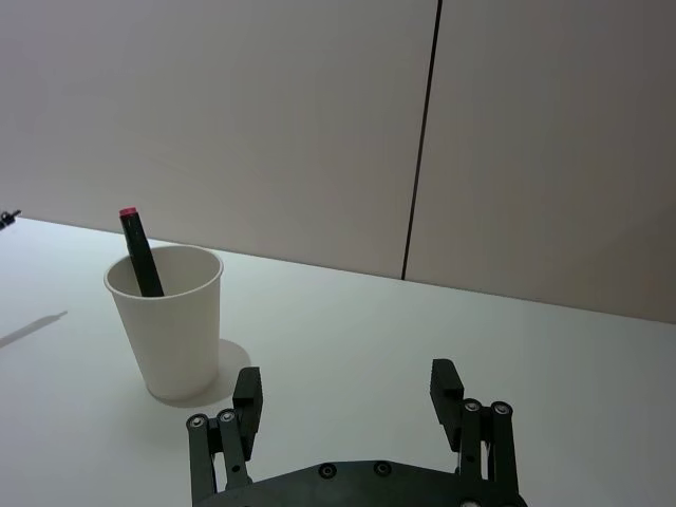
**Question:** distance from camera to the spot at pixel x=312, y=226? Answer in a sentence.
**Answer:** The spot at pixel x=312, y=226 is at a depth of 56.4 cm.

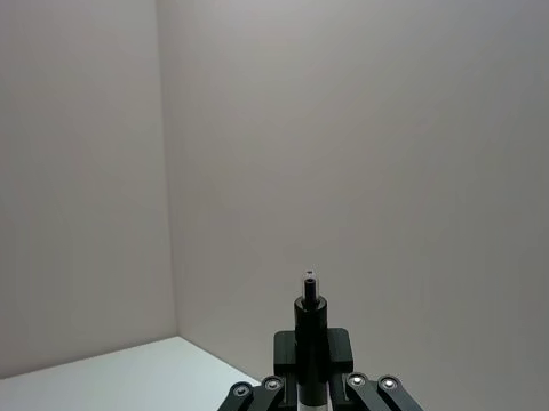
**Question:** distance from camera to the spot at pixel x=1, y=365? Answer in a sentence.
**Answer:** The spot at pixel x=1, y=365 is at a depth of 77.6 cm.

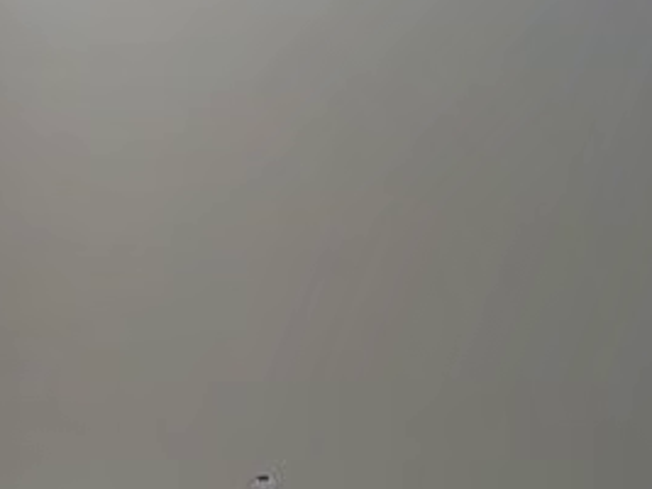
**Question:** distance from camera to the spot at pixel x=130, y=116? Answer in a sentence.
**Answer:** The spot at pixel x=130, y=116 is at a depth of 61.6 cm.

